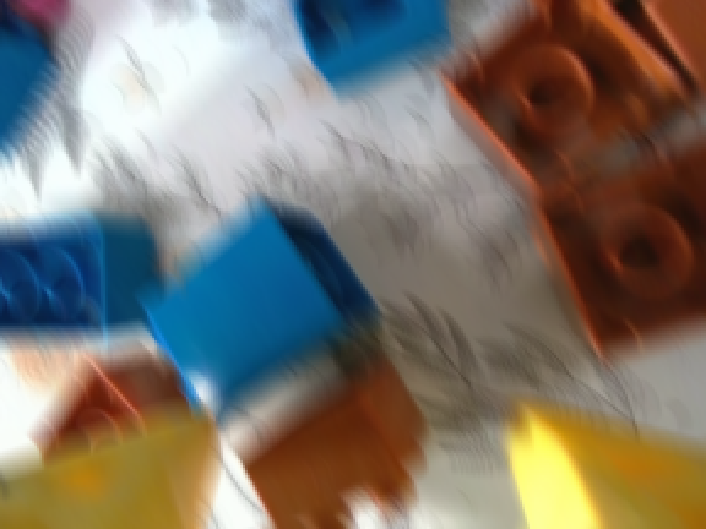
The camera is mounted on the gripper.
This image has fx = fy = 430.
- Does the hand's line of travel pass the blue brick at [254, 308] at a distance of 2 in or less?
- Yes
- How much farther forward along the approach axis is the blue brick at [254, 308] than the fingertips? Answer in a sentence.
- Looking down the gripper's axis, the fingertips are behind the blue brick at [254, 308] by 0.3 in.
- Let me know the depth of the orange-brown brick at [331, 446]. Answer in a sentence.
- From where the picture was taken, the orange-brown brick at [331, 446] is about 3.3 in away.
